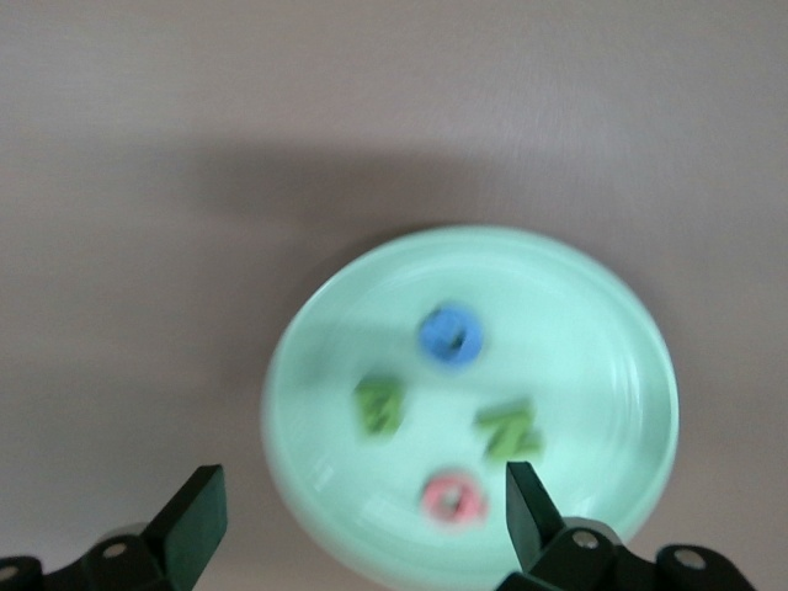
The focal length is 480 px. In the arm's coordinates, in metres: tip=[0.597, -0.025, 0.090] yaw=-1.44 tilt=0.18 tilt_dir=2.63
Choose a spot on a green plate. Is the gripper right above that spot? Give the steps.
Green plate: at (573, 356)
Going straight down, the gripper lands at: (394, 363)
Error right in the image ≈ 0.092 m
Error up in the image ≈ 0.007 m
Image right, in the arm's axes = (cos(yaw), sin(yaw)) = (cos(-1.44), sin(-1.44)) = (0.130, -0.991)
Image up, in the arm's axes = (-sin(yaw), cos(yaw)) = (0.991, 0.130)
Move = error right × image right + error up × image up = 0.092 × (0.130, -0.991) + 0.007 × (0.991, 0.130) = (0.019, -0.090) m
Goal = tip + move = (0.597, -0.025) + (0.019, -0.090) = (0.616, -0.115) m
Length of the move = √(0.019² + (-0.090)²) = 0.092 m
Lined up (within 0.02 m)? 0.092 ≥ 0.02, so no
